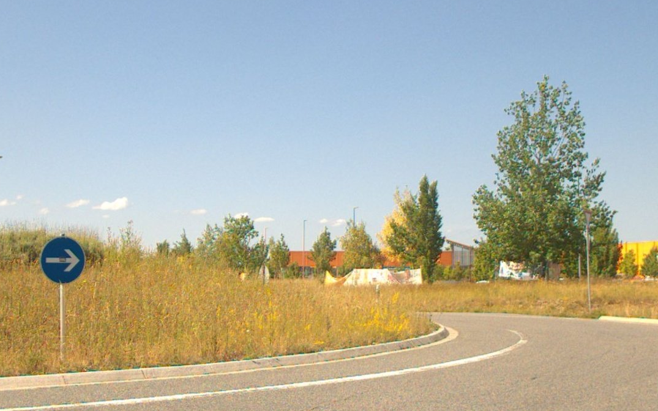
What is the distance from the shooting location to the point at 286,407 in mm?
9324

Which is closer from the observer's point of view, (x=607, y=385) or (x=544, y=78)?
(x=607, y=385)

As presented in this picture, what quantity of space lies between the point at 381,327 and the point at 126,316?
4.17 meters

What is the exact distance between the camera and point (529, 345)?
1685 centimetres

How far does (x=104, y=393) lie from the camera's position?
10179mm

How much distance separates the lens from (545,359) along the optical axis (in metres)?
14.2

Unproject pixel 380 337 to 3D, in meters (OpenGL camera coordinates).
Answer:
(0.84, -2.06, -16.24)

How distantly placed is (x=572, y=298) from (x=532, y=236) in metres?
12.4

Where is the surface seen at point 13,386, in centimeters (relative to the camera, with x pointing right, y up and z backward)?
(-345, -189, -1054)

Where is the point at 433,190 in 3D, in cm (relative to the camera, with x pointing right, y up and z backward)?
(619, 84, -6005)

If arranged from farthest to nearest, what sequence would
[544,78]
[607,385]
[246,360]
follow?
[544,78] → [246,360] → [607,385]

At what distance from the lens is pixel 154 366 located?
12063mm

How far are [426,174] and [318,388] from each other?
49.8 metres

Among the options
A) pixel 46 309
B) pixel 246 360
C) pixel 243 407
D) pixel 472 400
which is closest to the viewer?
pixel 243 407

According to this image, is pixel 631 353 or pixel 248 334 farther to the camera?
pixel 631 353

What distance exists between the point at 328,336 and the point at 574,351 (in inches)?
153

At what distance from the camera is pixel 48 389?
10.3 metres

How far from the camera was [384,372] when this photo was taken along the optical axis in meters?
12.4

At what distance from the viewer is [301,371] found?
1226 cm

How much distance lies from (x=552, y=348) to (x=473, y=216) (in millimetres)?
38233

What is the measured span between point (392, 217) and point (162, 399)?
6905cm

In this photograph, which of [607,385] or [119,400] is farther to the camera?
[607,385]

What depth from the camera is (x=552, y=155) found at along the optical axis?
5341 centimetres
